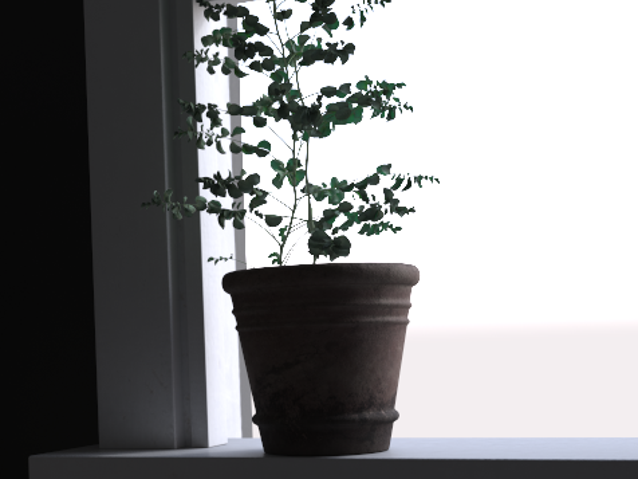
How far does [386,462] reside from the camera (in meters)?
2.07

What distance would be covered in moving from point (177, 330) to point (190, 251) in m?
0.16

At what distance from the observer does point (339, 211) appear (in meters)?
2.18

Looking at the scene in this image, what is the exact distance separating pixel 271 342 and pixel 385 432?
10.7 inches

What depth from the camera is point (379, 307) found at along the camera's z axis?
2.14 metres

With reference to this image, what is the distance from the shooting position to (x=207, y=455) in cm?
221

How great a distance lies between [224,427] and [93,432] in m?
0.33

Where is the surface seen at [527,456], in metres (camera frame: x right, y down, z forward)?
(0.35, 0.37, 2.03)

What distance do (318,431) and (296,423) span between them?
4cm

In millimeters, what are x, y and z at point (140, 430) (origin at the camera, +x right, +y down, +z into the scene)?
(-367, 391, 2406)

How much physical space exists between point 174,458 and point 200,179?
1.76 ft

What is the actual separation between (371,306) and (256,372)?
0.25 metres

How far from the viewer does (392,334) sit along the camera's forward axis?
2.18m

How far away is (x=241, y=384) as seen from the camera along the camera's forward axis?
2.80 metres

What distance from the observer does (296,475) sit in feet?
6.96

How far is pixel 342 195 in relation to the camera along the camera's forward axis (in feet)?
8.08

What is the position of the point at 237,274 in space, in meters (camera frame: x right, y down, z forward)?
(-0.15, 0.06, 2.17)

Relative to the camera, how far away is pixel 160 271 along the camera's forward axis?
2.42m
